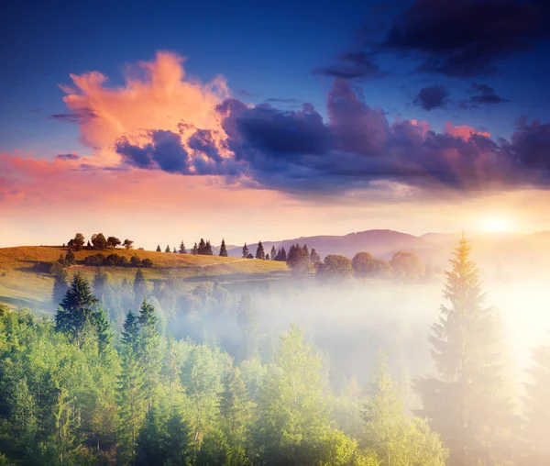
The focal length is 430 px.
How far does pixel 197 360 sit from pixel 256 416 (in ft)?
96.3

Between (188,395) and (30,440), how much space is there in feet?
72.7

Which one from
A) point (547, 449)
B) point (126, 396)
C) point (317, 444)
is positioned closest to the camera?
point (317, 444)

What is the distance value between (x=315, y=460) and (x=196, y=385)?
38.0 m

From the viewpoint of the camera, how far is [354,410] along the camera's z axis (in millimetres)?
56750

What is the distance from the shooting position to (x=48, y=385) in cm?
5488

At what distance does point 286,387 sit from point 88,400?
4206 cm

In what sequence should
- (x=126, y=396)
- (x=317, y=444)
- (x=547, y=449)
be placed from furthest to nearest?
(x=126, y=396)
(x=547, y=449)
(x=317, y=444)

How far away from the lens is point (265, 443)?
31.4 meters

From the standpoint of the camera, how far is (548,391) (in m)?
38.0

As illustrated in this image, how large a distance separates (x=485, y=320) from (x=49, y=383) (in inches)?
2040

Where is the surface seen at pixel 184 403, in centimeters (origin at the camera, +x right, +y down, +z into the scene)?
(-1419, 2672, 6688)

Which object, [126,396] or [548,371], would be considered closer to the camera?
[548,371]

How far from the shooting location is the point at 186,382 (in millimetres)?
65688

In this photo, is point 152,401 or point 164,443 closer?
point 164,443

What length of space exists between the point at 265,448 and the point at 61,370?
38.5 meters

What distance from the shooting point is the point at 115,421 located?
59688 millimetres

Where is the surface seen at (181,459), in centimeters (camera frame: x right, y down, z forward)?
(-987, 2397, 4516)

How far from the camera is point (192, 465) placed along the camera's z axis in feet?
134

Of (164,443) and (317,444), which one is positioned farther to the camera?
(164,443)

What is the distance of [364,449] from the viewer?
33.5 m

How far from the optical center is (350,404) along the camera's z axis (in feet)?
200

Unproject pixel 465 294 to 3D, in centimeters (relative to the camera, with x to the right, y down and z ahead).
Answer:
(1747, 560, 3909)
